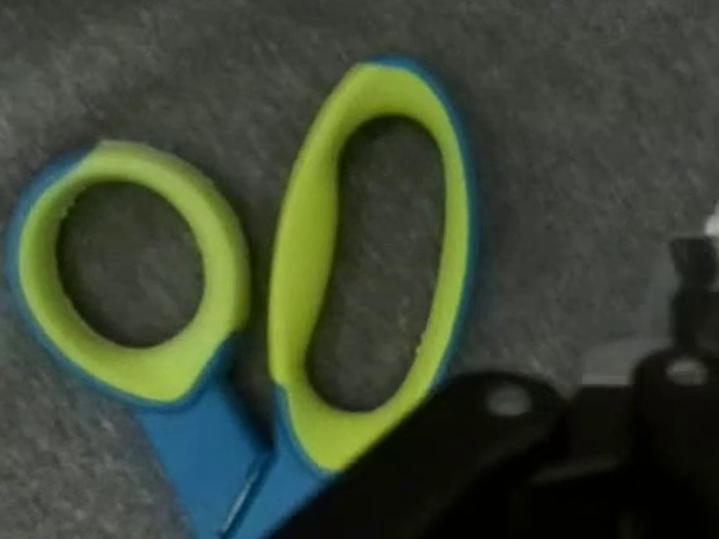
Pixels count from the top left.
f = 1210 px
What depth does the camera see point column 200, row 373 at?
a. 43 centimetres b. 80 centimetres c. 148 centimetres d. 24 centimetres
-> d
Q: distance between point column 449, row 86 and point column 635, row 289? Round it.
-> 6 centimetres
How far away does point column 149, row 91 sit from the point where this was shot?
a. 41 centimetres b. 24 centimetres
-> b
the depth at point column 635, row 289?
a. 24 centimetres b. 51 centimetres c. 106 centimetres d. 221 centimetres
-> a
What's the camera's distance to point column 259, row 266?
a. 50 centimetres b. 104 centimetres c. 24 centimetres
-> c
How far into the scene is point column 695, row 201, counting from the camera?
a. 147 centimetres b. 24 centimetres c. 44 centimetres d. 80 centimetres
-> b
what is distance of point column 94, row 23 to the camera
a. 37 centimetres b. 59 centimetres c. 24 centimetres
-> c
Give me the depth of point column 449, row 86.
a. 48 centimetres b. 96 centimetres c. 24 centimetres d. 194 centimetres
-> c
